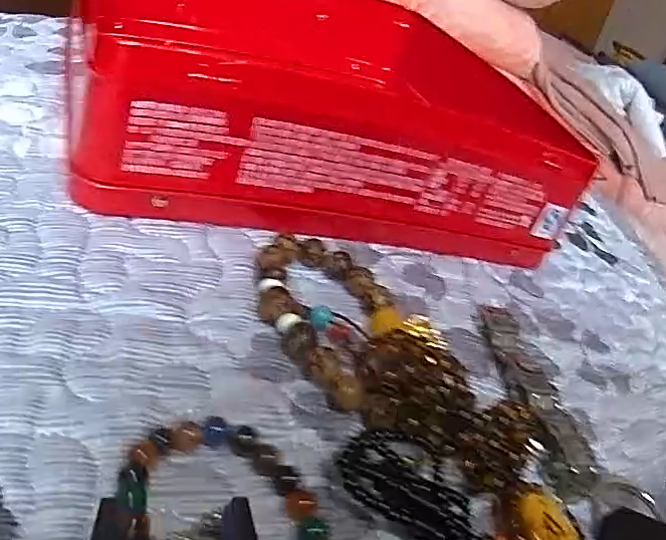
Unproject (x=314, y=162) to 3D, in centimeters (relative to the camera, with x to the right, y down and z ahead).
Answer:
(-0.6, -4.1, 23.3)

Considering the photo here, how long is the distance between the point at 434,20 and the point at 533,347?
0.846m

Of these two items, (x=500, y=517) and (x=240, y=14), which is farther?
(x=240, y=14)

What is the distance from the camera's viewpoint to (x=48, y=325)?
0.166 meters

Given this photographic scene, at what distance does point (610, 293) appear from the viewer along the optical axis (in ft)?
1.129

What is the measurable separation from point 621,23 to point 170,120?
365.8cm

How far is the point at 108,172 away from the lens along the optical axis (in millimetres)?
207

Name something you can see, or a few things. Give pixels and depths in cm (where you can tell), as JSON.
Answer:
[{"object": "multicolour bead bracelet", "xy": [224, 455]}, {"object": "open red tin box", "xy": [314, 133], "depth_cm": 22.5}]

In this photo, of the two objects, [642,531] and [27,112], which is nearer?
[642,531]

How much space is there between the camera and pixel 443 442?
184 millimetres

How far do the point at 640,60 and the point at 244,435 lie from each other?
8.243 feet

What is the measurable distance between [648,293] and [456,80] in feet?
0.608

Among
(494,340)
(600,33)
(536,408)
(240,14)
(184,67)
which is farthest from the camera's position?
(600,33)

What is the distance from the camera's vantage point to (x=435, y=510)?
155 millimetres

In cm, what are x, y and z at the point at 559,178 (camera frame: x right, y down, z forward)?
(11.0, -4.6, 28.2)

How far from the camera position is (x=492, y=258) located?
303 millimetres

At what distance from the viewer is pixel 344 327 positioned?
8.17 inches

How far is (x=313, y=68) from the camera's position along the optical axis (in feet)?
1.466
